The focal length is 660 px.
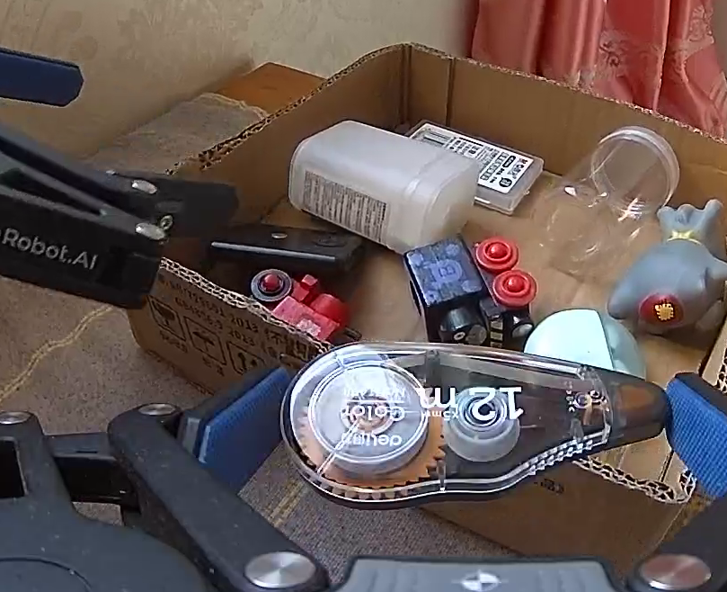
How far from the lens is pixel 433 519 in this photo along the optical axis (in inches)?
10.13

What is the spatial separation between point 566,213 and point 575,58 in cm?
53.3

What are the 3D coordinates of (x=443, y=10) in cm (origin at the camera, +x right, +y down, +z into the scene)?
(9.7, -37.0, 81.2)

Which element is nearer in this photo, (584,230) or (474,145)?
(584,230)

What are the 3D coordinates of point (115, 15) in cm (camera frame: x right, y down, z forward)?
(-18.6, -19.3, 43.1)

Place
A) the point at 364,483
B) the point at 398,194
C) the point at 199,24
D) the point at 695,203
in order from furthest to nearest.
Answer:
the point at 199,24 → the point at 695,203 → the point at 398,194 → the point at 364,483

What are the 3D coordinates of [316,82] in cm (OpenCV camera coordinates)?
(-4.2, -17.5, 53.7)

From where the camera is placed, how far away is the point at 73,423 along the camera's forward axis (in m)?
0.295

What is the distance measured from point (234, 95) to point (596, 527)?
440 millimetres

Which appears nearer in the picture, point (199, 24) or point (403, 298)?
point (403, 298)

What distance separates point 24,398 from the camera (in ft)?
1.000

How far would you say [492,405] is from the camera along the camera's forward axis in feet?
0.420

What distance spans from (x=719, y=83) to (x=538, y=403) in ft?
3.913

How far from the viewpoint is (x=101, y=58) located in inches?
17.35

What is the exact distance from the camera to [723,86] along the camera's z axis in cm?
107.8

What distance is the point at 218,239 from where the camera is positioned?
1.054 feet

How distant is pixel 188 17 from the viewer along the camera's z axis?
0.490m

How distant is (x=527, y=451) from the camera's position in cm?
12.5

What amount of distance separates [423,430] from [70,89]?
21.0 centimetres

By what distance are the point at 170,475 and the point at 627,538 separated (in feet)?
0.552

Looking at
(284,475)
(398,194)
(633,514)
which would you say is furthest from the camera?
(398,194)

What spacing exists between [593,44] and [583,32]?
4.4 cm

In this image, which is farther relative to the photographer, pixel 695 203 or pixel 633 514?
pixel 695 203
